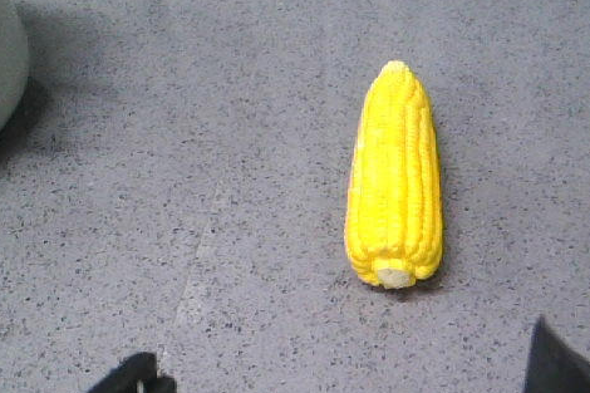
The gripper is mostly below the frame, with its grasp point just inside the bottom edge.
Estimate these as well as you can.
Give the depth of the corn at (394,227) relative to the camera.
about 0.306 metres
The corn at (394,227) is on the left or the right of the end effector?
right
